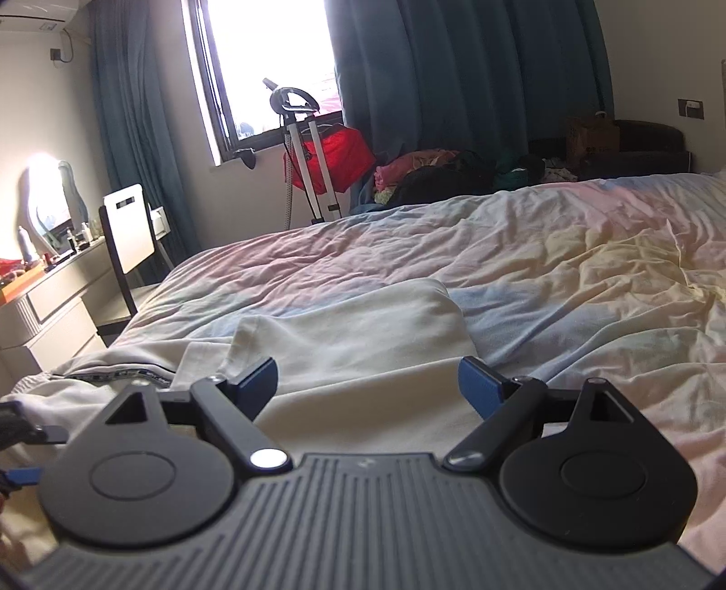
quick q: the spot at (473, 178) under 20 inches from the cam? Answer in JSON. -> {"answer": false}
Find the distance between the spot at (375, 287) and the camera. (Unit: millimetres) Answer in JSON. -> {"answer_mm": 499}
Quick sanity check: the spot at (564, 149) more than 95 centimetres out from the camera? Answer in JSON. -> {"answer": true}
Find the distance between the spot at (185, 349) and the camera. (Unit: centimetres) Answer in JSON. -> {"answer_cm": 35}
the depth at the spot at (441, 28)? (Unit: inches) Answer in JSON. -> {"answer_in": 53}
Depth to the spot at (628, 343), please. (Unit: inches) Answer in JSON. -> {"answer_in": 10}
